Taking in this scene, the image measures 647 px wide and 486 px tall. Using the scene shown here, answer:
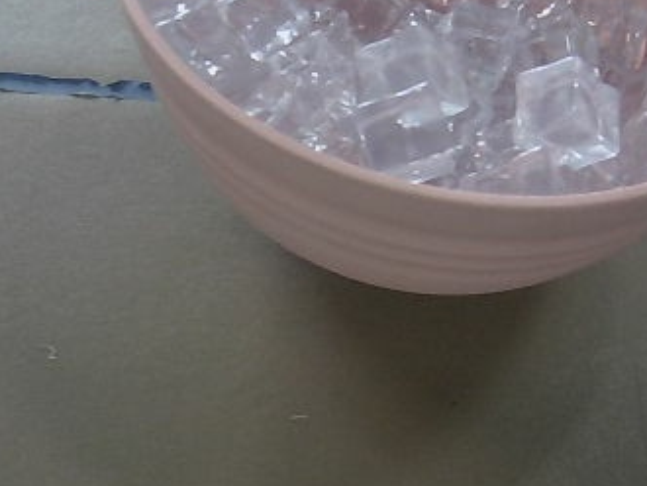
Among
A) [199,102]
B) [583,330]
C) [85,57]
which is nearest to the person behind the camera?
[199,102]

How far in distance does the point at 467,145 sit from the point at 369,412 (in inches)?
3.47

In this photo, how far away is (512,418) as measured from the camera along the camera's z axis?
289mm

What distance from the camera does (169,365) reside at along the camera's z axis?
0.286 m

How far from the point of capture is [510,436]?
0.935 ft

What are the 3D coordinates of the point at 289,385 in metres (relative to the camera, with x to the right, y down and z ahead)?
(-0.011, 0.045, 0.287)

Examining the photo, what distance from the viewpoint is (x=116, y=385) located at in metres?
0.279

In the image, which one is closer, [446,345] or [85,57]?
[446,345]

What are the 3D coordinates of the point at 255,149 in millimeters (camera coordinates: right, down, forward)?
(-17, -23, 226)

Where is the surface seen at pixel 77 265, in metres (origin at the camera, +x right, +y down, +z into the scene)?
(-0.083, 0.008, 0.305)

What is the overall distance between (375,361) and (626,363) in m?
0.085

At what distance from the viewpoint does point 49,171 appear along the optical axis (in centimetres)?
32.9

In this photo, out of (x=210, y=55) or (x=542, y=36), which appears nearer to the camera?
(x=210, y=55)

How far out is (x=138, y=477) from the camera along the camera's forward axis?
262 millimetres

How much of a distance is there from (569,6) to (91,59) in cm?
18.1

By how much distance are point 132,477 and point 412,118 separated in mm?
130

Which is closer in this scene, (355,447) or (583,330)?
(355,447)

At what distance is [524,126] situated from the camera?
0.263 m

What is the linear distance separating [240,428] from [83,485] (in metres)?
0.049

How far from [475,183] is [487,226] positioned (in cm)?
2.7

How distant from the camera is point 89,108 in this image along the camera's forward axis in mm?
349

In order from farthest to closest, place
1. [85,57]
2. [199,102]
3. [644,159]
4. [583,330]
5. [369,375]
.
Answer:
[85,57] → [583,330] → [369,375] → [644,159] → [199,102]

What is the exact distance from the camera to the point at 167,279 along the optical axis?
1.003ft
